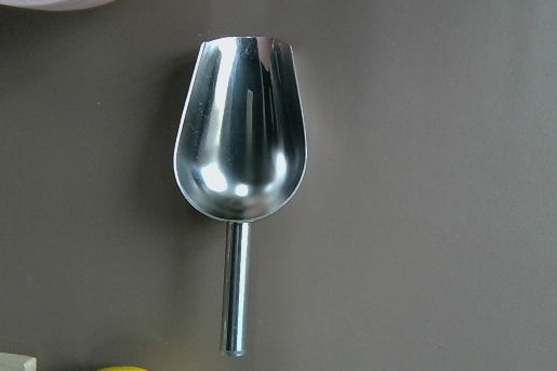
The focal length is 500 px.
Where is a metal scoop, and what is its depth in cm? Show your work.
Position in the image: (239, 155)
Opposite edges: (177, 179), (284, 204)
Apparent span = √((284 − 177)² + (204 − 179)²) = 110 px
Real span ≈ 8.0 cm
Depth = focal length × real span ÷ apparent span = 500 × 8.0 ÷ 110 = 36.4 cm
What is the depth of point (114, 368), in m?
0.392
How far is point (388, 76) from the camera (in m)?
0.394
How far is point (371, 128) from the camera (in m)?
0.396
